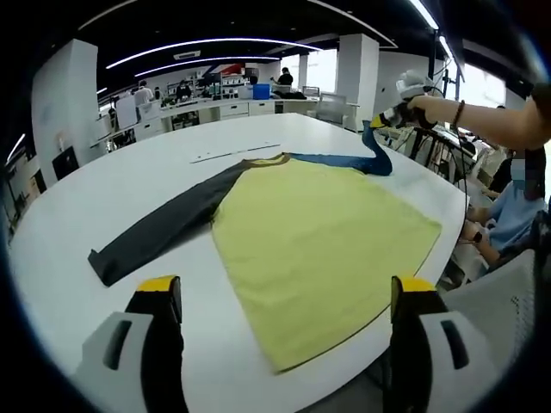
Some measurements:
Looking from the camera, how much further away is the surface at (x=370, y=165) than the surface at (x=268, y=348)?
Roughly 31.5 cm.
